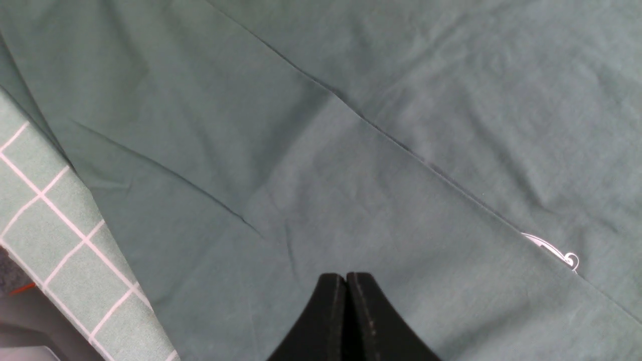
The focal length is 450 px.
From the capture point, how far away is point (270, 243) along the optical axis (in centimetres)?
28.2

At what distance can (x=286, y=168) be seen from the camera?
0.292 meters

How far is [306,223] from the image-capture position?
28.3 cm

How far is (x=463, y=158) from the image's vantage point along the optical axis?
28.5 cm

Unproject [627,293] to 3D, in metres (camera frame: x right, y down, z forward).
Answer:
(0.168, 0.060, 0.259)

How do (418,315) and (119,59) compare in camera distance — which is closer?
(418,315)

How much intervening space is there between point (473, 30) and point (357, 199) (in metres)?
0.136

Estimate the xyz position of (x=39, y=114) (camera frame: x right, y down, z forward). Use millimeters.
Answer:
(-205, -52, 321)

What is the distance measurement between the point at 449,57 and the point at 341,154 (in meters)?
0.096

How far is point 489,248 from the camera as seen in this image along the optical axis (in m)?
0.271

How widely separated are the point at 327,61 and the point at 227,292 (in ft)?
0.539

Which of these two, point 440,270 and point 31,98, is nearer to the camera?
point 440,270

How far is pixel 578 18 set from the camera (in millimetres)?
296

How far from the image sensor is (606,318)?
25.8 cm

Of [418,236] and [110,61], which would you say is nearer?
[418,236]

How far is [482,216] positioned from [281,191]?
12.4cm

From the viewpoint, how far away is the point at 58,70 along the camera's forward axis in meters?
0.327

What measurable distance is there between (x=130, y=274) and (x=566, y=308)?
262mm

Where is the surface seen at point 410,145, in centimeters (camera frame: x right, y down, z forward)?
(5.1, -2.8, 29.0)

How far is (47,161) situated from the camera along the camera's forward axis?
312 mm

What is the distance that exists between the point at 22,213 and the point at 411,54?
28.0 cm
